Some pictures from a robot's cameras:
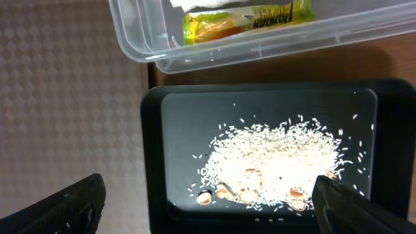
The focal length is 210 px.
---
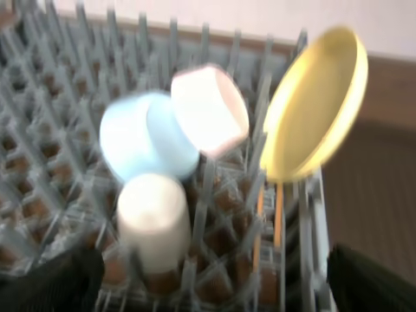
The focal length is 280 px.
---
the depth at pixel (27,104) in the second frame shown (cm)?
approximately 42.7 cm
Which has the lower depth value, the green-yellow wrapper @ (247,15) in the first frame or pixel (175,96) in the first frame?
the green-yellow wrapper @ (247,15) in the first frame
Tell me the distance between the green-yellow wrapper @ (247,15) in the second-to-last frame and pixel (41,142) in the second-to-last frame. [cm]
approximately 30.5 cm
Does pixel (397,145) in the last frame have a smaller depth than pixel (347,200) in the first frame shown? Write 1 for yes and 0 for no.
0
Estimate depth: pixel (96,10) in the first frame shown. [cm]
approximately 25.0 cm
